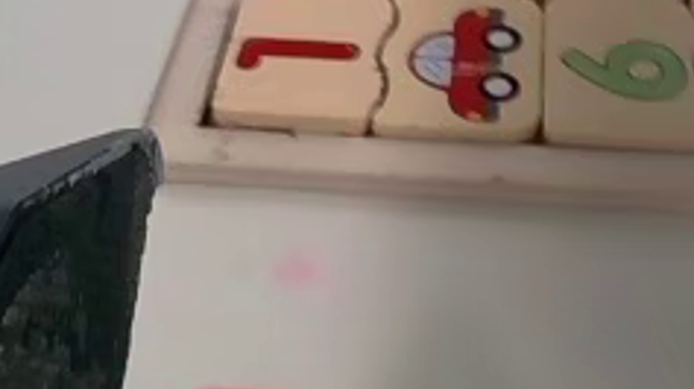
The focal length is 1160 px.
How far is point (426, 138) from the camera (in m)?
0.195
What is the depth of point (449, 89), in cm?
20.2
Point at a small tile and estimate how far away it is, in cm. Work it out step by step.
Location: (461, 59)
Endpoints: (381, 63), (539, 69)
Apparent span = √((539 − 381)² + (69 − 63)²) = 158 px
True span ≈ 2.8 cm
Depth = focal length × true span / apparent span = 1160 × 2.8 / 158 = 20.6 cm
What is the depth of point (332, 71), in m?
0.205
